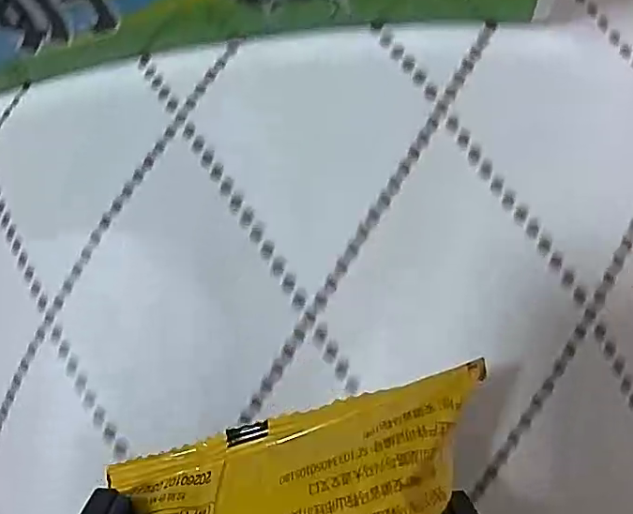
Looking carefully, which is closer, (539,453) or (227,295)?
(539,453)

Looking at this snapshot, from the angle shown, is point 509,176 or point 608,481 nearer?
point 608,481

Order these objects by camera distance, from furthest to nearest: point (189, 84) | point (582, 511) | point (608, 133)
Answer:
point (189, 84), point (608, 133), point (582, 511)

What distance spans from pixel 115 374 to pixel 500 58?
0.127 metres

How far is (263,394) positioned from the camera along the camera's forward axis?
0.127 meters

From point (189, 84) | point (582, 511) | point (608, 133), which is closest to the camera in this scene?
point (582, 511)

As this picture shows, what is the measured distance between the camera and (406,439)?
0.099 meters

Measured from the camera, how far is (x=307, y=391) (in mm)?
124

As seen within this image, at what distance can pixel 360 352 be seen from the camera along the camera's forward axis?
12.4 centimetres

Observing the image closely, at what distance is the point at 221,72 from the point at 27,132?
6.3 cm

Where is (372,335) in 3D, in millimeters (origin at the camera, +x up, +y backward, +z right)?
(-17, -125, 12)

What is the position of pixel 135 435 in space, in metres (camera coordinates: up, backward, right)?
(-0.043, -0.131, -0.044)

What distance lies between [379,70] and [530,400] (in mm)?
88

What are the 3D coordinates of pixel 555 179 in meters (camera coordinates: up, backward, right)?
(0.020, -0.129, 0.056)

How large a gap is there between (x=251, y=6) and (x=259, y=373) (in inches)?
3.64

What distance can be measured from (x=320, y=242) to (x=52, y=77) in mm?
101

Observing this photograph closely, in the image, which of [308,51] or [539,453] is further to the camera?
[308,51]

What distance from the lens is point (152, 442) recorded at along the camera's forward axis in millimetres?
130

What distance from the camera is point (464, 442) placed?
11.7 cm

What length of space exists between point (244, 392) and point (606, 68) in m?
0.124

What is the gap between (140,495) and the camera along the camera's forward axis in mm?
104

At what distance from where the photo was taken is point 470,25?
5.71 inches

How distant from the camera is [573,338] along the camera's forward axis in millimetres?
119
